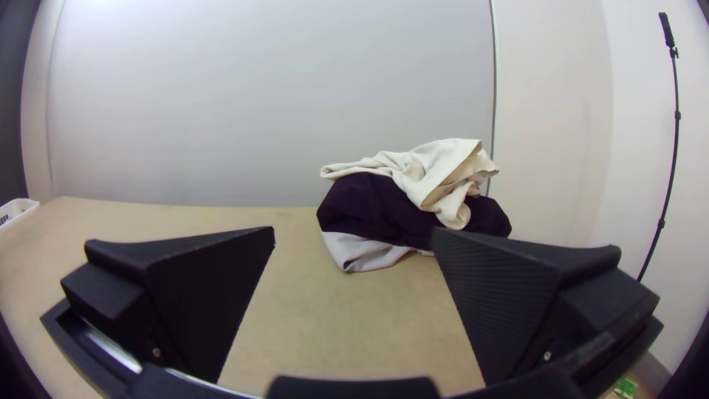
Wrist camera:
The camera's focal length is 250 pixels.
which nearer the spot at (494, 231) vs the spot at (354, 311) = spot at (354, 311)
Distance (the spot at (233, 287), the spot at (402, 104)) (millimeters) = 652
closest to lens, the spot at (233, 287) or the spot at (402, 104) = spot at (233, 287)
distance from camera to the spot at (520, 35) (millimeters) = 545
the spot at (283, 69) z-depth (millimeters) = 598
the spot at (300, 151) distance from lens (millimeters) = 651
